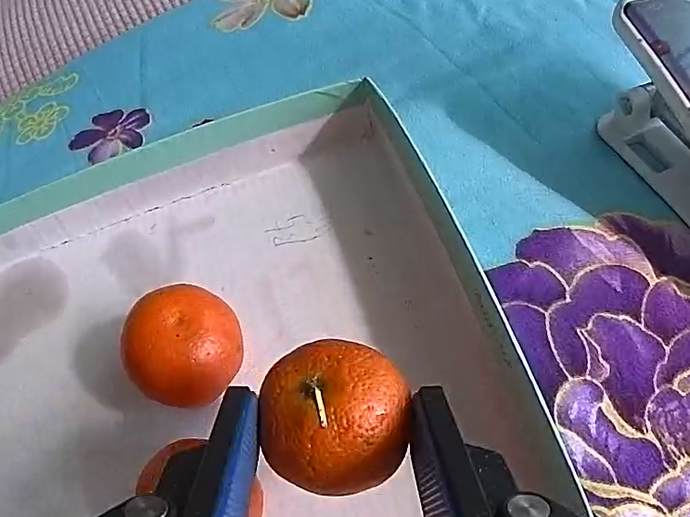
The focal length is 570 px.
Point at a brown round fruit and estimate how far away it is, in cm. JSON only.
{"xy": [333, 404], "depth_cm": 11.2}
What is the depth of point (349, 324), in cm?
18.8
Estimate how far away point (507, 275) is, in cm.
18.5
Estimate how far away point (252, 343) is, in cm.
19.0
